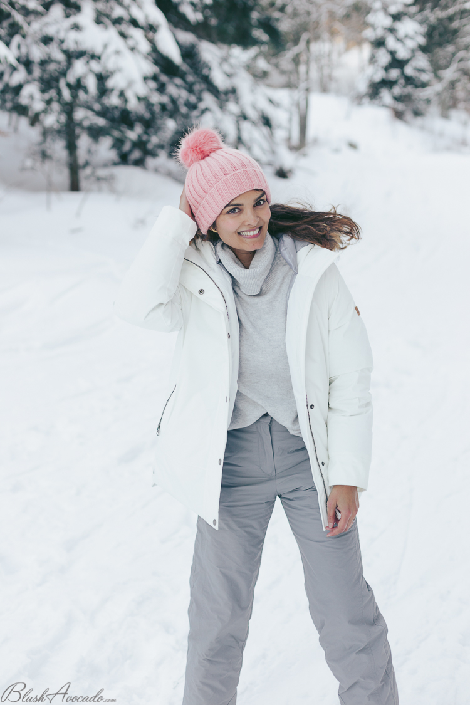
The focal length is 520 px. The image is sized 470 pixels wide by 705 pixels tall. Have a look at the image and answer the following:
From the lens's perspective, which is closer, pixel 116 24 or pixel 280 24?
pixel 116 24

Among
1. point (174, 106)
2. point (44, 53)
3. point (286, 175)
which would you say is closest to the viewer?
point (44, 53)

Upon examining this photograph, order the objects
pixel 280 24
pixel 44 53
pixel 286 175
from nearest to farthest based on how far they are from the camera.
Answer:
1. pixel 44 53
2. pixel 286 175
3. pixel 280 24

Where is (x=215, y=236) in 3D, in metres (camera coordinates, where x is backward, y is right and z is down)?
(-1.73, -0.06, -0.39)

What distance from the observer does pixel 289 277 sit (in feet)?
5.26

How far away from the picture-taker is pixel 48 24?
21.4 feet

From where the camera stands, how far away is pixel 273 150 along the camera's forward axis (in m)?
9.45

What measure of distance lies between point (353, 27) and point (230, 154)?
23.4 m

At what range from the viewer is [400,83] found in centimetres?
1975

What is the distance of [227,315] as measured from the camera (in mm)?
1511

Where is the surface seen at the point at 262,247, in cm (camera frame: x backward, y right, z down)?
(-159, 8, -32)

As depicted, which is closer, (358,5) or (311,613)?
(311,613)

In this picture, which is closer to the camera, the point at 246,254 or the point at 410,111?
the point at 246,254

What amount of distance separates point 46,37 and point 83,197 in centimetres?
199

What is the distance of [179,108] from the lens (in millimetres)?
8312

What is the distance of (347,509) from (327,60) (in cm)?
2699

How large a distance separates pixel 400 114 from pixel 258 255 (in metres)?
21.8

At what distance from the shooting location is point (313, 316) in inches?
59.4

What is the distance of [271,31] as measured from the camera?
31.1ft

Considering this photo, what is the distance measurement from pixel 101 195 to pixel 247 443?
22.9 ft

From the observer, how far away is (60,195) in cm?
753

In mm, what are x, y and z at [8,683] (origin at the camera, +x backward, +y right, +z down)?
(-1947, -851, 1243)

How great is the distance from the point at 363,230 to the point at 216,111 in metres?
3.08
